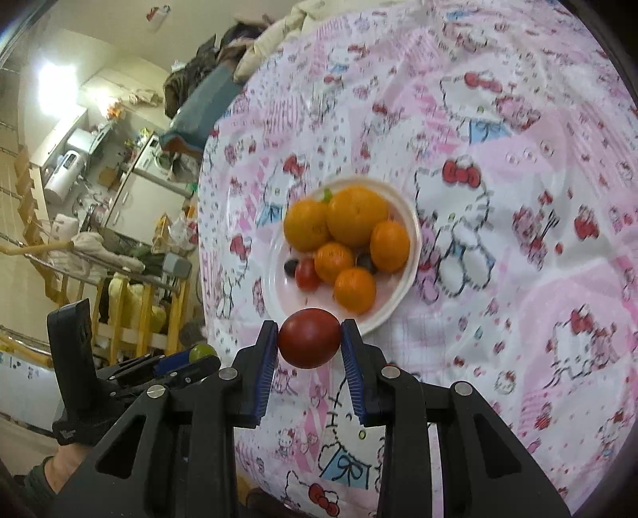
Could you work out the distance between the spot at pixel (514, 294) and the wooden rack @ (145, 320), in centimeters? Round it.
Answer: They're about 179 cm apart.
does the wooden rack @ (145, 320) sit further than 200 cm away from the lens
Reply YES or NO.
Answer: NO
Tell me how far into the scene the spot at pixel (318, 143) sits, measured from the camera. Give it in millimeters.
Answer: Close to 344 mm.
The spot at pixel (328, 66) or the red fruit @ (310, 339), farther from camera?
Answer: Looks like the spot at pixel (328, 66).
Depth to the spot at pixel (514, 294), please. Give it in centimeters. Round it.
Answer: The camera is 14 cm from the spot at pixel (514, 294).
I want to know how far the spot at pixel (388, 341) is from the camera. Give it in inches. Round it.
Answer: Estimated at 8 in.
